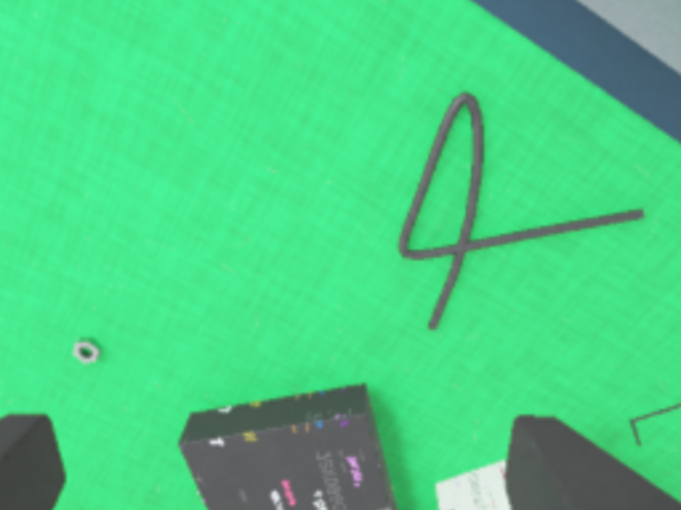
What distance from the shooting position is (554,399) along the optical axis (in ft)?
1.49

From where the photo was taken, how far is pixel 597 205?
40.1 cm

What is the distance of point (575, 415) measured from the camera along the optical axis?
18.08 inches

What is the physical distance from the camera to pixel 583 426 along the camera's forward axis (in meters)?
0.46

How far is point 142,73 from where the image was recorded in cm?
38.1

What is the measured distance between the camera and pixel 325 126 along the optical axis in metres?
0.39

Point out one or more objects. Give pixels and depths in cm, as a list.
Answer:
- hex key (671, 410): 45.2 cm
- nut (91, 343): 44.1 cm

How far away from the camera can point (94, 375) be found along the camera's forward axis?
460 mm

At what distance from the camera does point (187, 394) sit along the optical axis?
464mm
